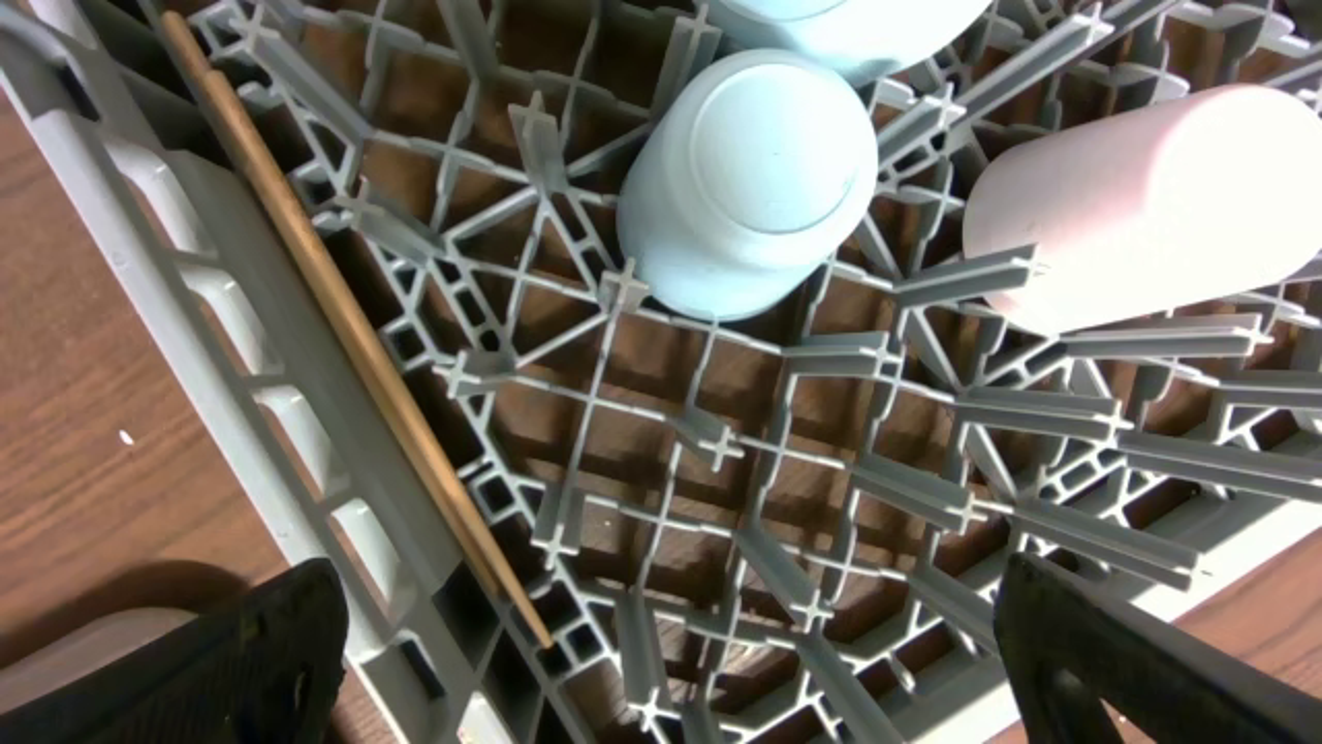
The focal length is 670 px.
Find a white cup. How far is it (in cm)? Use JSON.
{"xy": [750, 182], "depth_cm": 16.9}
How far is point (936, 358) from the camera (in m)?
0.28
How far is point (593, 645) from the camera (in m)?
0.27
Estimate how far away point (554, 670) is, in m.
0.27
